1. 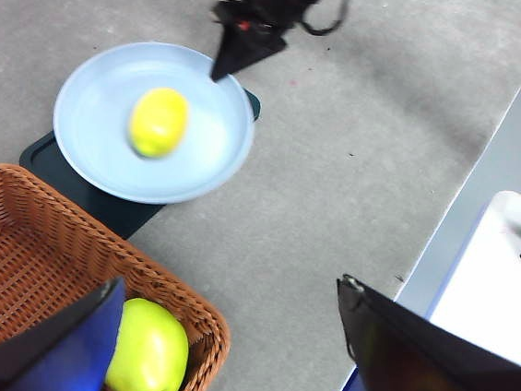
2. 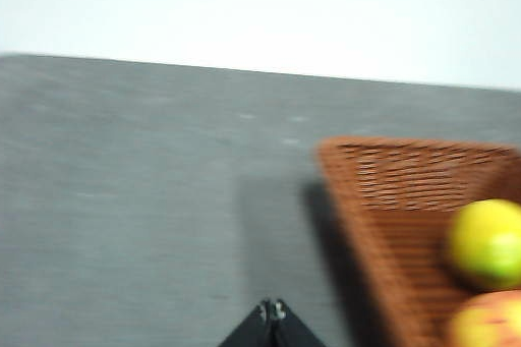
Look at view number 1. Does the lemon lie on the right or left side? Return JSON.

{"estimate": "left"}

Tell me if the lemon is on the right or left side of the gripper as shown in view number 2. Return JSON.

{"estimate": "right"}

